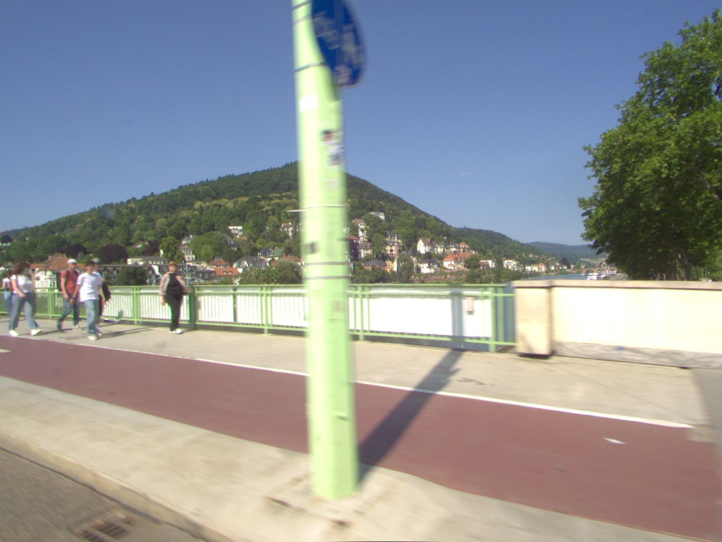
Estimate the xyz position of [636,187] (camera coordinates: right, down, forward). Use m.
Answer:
(18.21, -5.32, 28.56)

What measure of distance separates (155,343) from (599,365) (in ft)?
25.6

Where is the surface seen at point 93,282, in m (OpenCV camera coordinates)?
(-5.93, 0.24, 10.14)

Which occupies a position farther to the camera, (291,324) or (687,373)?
(291,324)

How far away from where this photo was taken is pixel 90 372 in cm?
644

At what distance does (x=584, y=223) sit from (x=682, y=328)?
33168 millimetres

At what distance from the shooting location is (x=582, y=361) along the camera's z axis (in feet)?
20.8

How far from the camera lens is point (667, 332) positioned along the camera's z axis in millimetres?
5857

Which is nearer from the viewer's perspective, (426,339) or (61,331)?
(426,339)

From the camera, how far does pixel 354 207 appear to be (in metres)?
2.78

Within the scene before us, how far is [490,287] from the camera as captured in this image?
6969mm

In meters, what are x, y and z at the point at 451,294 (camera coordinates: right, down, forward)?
(1.52, 0.38, 7.37)

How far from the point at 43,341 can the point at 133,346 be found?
260cm

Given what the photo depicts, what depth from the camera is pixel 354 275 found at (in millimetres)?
2741

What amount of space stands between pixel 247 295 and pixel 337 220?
789 centimetres

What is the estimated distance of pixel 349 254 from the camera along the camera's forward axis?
9.15ft

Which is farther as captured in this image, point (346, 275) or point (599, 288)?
point (599, 288)

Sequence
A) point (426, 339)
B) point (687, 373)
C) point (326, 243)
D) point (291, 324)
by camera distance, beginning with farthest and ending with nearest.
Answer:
point (291, 324) → point (426, 339) → point (687, 373) → point (326, 243)

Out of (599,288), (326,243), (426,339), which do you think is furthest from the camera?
(426,339)

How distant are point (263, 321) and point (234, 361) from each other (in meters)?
3.04

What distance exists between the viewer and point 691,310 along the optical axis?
5.70m

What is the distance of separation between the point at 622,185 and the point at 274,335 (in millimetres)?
27582

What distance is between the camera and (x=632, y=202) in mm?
31766
